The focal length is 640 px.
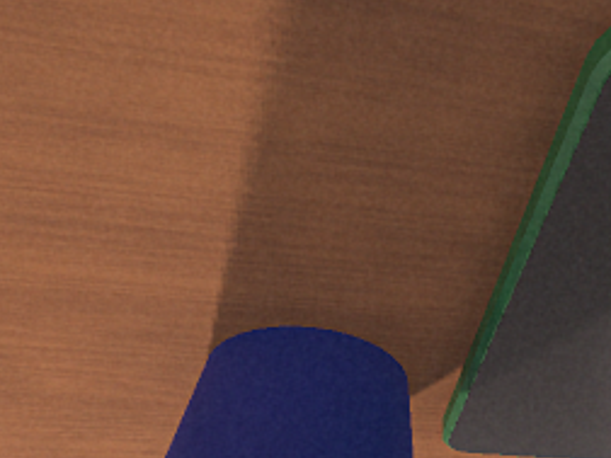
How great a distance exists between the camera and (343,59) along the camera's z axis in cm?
10.4

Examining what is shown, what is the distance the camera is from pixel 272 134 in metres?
0.117

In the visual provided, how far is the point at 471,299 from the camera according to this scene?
142mm

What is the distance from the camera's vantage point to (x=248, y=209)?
0.132 metres

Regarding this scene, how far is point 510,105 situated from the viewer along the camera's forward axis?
10.3 cm

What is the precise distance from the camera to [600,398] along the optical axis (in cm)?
15.2

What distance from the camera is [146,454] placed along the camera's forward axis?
226 millimetres
